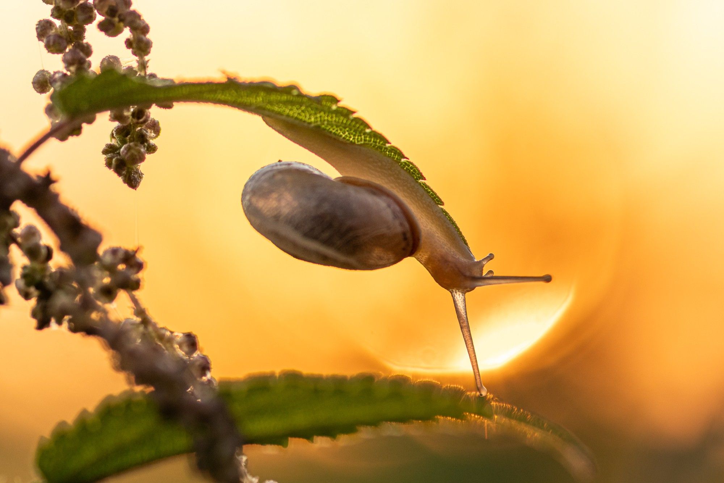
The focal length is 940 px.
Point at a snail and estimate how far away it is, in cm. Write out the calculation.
Position in the image: (362, 218)
Endpoints: (265, 166), (547, 281)
Size in pixels = √((547 - 265)² + (281 - 166)²) = 305 px
Real size ≈ 2.5 cm
Distance = focal length · real size / size in pixels = 940 · 2.5 / 305 = 7.7 cm
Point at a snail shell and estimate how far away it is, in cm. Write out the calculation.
Position in the image: (329, 217)
Endpoints: (242, 191), (417, 242)
Size in pixels = √((417 - 242)² + (242 - 191)²) = 182 px
Real size ≈ 1.5 cm
Distance = focal length · real size / size in pixels = 940 · 1.5 / 182 = 7.7 cm
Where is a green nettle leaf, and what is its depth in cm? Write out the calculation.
Position in the image: (239, 99)
Endpoints: (53, 93), (441, 200)
Size in pixels = √((441 - 53)² + (200 - 93)²) = 402 px
Real size ≈ 2.5 cm
Distance = focal length · real size / size in pixels = 940 · 2.5 / 402 = 5.8 cm
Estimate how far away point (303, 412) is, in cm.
5.5
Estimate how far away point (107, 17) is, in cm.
6.7
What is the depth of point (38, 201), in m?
0.054
